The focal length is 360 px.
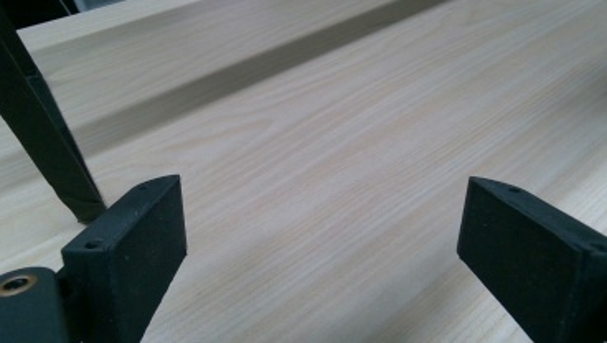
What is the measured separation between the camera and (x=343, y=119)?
252 mm

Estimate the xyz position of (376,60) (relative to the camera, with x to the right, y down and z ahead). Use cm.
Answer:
(6.3, -9.7, 31.6)

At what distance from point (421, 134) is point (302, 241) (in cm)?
11.4

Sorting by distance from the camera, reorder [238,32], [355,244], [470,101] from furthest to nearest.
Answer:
[238,32]
[470,101]
[355,244]

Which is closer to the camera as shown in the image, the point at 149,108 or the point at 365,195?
the point at 365,195

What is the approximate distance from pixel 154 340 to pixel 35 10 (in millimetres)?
2001

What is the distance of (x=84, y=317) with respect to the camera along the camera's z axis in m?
0.065

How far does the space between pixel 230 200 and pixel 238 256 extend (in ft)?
0.126

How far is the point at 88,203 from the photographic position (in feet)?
0.577

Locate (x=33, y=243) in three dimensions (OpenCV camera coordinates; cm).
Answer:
(-14.0, 3.7, 17.9)

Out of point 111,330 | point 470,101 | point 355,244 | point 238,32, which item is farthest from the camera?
point 238,32

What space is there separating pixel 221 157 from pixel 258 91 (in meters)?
0.080

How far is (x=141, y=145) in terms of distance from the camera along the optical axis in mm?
238

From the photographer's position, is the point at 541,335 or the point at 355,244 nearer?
the point at 541,335

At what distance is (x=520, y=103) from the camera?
0.261m

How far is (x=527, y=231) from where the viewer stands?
0.255 feet

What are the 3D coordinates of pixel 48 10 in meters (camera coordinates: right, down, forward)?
(-1.175, -0.742, 1.608)

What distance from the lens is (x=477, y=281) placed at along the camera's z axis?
16.1 centimetres

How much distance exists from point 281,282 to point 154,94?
0.200 m

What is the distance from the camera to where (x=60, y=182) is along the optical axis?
163 millimetres

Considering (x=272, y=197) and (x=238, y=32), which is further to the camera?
(x=238, y=32)

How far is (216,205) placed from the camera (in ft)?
0.652

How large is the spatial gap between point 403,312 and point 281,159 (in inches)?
4.50
